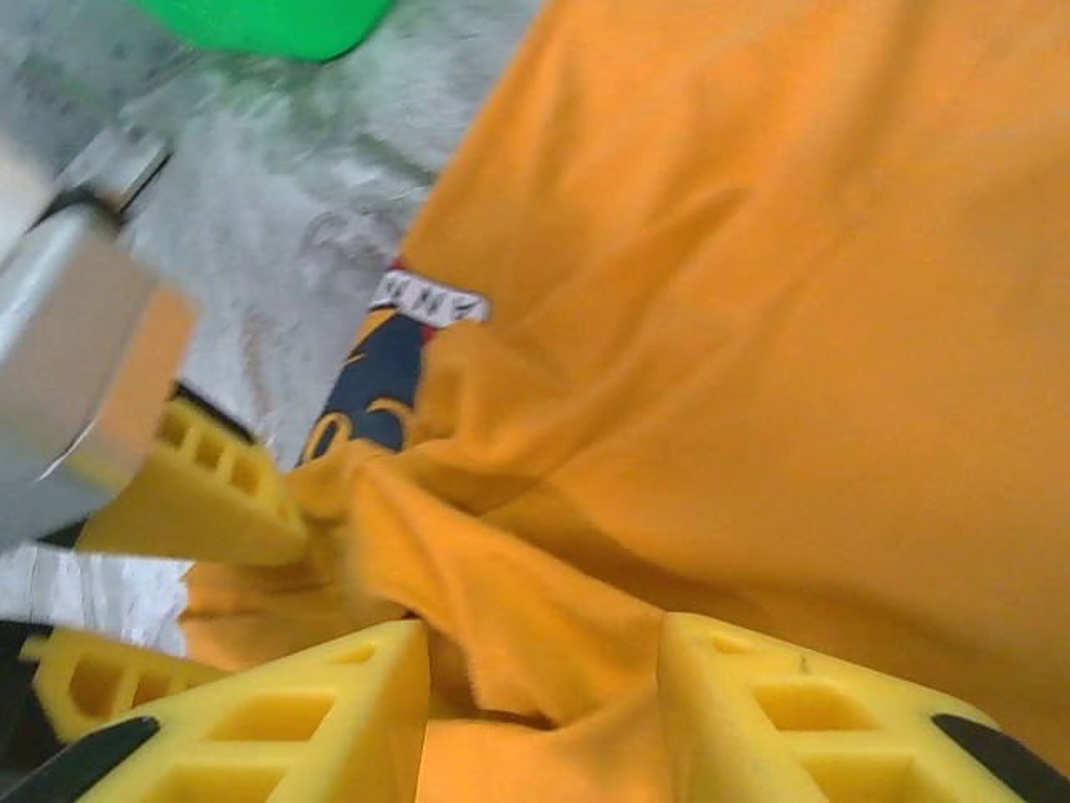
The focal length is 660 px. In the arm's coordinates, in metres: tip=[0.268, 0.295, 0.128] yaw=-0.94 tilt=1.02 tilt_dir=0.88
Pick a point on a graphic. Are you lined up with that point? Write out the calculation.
Graphic: pixel (377, 377)
Going straight down, the gripper lands at: (645, 691)
Gap right in the image ≈ -0.105 m
Gap up in the image ≈ 0.125 m
Image right, in the arm's axes = (cos(yaw), sin(yaw)) = (cos(-0.94), sin(-0.94)) = (0.590, -0.808)
Image up, in the arm's axes = (-sin(yaw), cos(yaw)) = (0.808, 0.590)
Move = gap right × image right + gap up × image up = -0.105 × (0.590, -0.808) + 0.125 × (0.808, 0.590) = (0.039, 0.159) m
New position = tip + move = (0.268, 0.295) + (0.039, 0.159) = (0.307, 0.454) m
Distance to move = √(0.039² + 0.159²) = 0.164 m
Lined up (within 0.02 m)? 0.164 ≥ 0.02, so no
